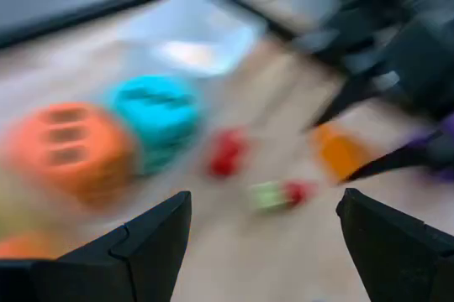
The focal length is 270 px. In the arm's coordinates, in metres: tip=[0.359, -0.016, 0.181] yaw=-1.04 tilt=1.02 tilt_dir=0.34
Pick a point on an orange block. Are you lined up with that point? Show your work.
Orange block: at (343, 153)
Spot straight below the gripper: (192, 292)
Error right in the picture ≈ 0.108 m
Error up in the picture ≈ 0.097 m
Picture right, in the arm's axes = (cos(yaw), sin(yaw)) = (cos(-1.04), sin(-1.04)) = (0.506, -0.862)
Picture up, in the arm's axes = (-sin(yaw), cos(yaw)) = (0.862, 0.506)
Move = error right × picture right + error up × picture up = 0.108 × (0.506, -0.862) + 0.097 × (0.862, 0.506) = (0.138, -0.044) m
Target = tip + move = (0.359, -0.016) + (0.138, -0.044) = (0.497, -0.060) m
Distance to move = √(0.138² + (-0.044)²) = 0.145 m
Lined up (within 0.02 m)? 0.145 ≥ 0.02, so no
